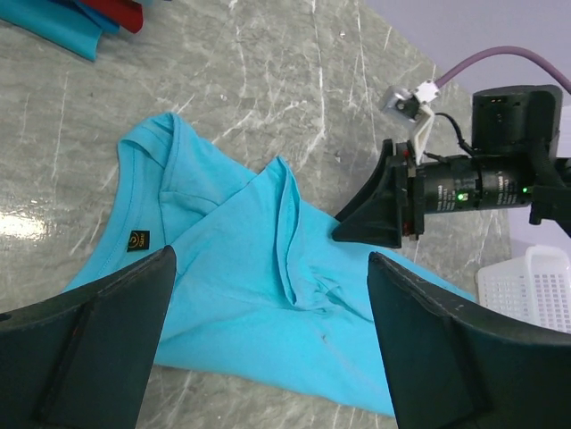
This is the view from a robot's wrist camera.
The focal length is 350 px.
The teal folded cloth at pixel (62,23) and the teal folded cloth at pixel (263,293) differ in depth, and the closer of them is the teal folded cloth at pixel (62,23).
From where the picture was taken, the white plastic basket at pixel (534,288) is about 57.2 cm away.
